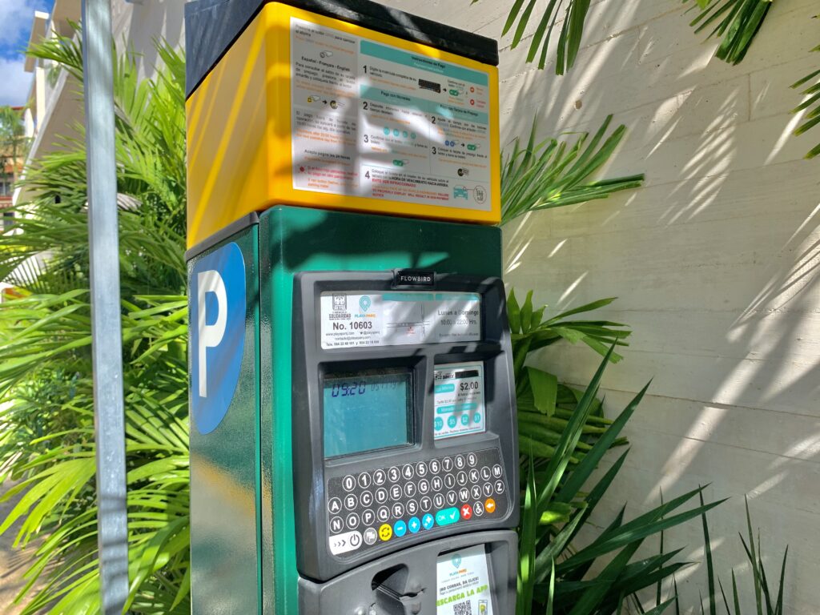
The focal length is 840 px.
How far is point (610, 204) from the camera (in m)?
1.57
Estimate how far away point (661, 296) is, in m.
1.47
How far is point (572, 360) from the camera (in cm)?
163.3
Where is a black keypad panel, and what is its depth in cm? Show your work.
Position in the image: (414, 500)
Edges: (327, 520), (504, 476)
Span in pixels = sqrt((504 - 327)^2 + (520 - 476)^2) = 182 px
Physical span: about 21.1 cm
Depth = focal length * physical span / span in pixels = 840 * 21.1 / 182 = 97.4 cm
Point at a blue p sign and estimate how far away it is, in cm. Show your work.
Position in the image: (216, 333)
Edges: (207, 433), (223, 246)
Span in pixels = sqrt((223 - 207)^2 + (433 - 246)^2) = 188 px
Physical span: about 24.4 cm
Depth = focal length * physical span / span in pixels = 840 * 24.4 / 188 = 109.0 cm
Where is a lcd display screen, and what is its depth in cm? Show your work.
Position in the image: (367, 411)
Edges: (325, 431), (412, 390)
Span in pixels = sqrt((412 - 325)^2 + (431 - 390)^2) = 96 px
Physical span: about 11.1 cm
Depth = focal length * physical span / span in pixels = 840 * 11.1 / 96 = 97.1 cm
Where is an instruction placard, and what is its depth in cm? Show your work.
Position in the image: (387, 122)
Edges: (291, 73), (488, 170)
Span in pixels = sqrt((488 - 291)^2 + (170 - 73)^2) = 220 px
Physical span: about 26.4 cm
Depth = focal length * physical span / span in pixels = 840 * 26.4 / 220 = 100.8 cm
